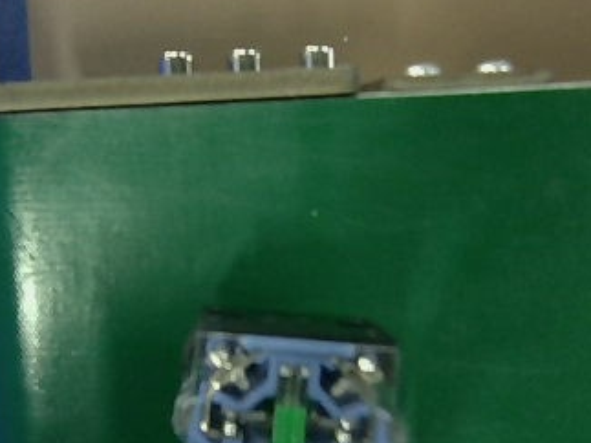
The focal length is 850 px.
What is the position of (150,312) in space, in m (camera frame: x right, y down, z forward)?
(-0.029, 0.018, 0.168)

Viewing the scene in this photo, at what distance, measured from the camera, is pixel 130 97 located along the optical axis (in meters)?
0.16

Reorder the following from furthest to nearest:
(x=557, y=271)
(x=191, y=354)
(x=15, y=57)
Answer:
(x=15, y=57)
(x=557, y=271)
(x=191, y=354)

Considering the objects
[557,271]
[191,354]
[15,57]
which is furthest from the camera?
[15,57]

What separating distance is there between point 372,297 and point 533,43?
0.11m

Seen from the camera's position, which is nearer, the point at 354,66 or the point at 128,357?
the point at 128,357

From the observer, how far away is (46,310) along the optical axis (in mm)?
165

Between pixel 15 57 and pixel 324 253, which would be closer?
pixel 324 253

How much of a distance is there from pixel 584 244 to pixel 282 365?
0.234 ft

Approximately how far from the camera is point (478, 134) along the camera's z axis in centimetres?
17.1

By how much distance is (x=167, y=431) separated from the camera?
0.17 meters

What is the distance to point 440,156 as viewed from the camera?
170mm

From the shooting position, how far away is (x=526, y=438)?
180 mm

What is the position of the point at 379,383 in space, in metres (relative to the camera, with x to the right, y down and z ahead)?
(0.014, 0.028, 0.146)

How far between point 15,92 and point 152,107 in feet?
0.09

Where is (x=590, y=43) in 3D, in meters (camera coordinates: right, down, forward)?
(0.081, -0.049, 0.242)

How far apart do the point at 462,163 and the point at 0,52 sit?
129 mm

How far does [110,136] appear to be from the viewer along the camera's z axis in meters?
0.16

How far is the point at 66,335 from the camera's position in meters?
0.17

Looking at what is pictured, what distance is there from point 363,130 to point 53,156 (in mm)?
60

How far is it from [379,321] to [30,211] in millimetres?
73

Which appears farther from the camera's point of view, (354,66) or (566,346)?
(354,66)

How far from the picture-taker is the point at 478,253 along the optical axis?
6.85 inches
